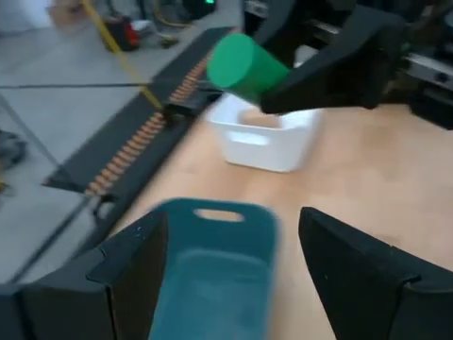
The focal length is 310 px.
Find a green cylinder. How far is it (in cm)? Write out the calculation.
Position in the image: (245, 71)
Edge pixels: (216, 47), (267, 89)
Size in the image = sqrt((267 - 216)^2 + (89 - 47)^2) = 66 px
Physical size ≈ 3.5 cm
Distance from the camera = focal length * physical size / size in the image = 310 * 3.5 / 66 = 16.4 cm
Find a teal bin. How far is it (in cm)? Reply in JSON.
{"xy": [218, 281], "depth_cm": 33.2}
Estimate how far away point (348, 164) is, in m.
0.42
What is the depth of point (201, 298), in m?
0.32
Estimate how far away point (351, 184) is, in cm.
39.5
